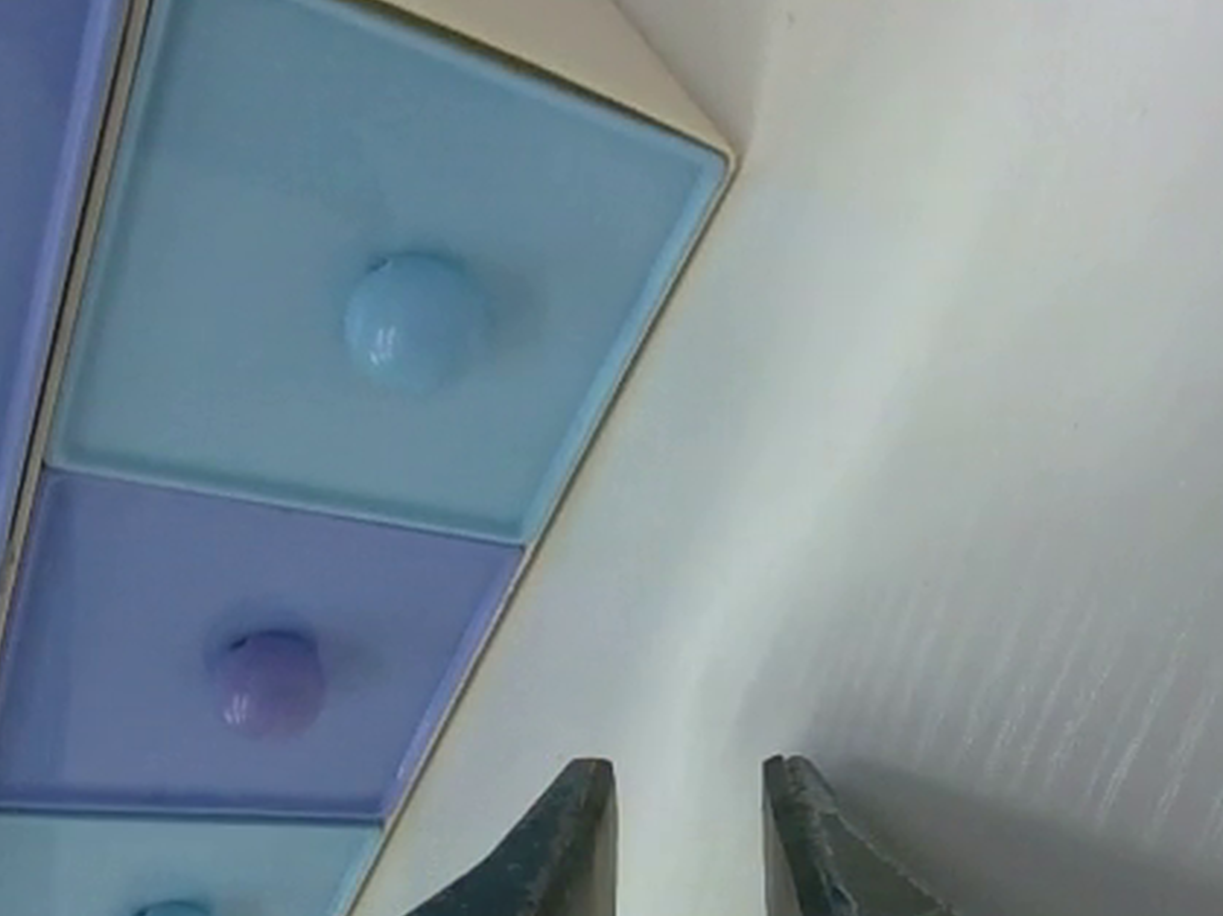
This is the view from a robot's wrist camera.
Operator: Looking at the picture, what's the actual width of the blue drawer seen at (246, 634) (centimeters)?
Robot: Width-wise, the blue drawer seen at (246, 634) comes in at 7.4 centimeters.
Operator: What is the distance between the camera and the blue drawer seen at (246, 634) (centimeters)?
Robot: The range from the camera to the blue drawer seen at (246, 634) is 21.1 centimeters.
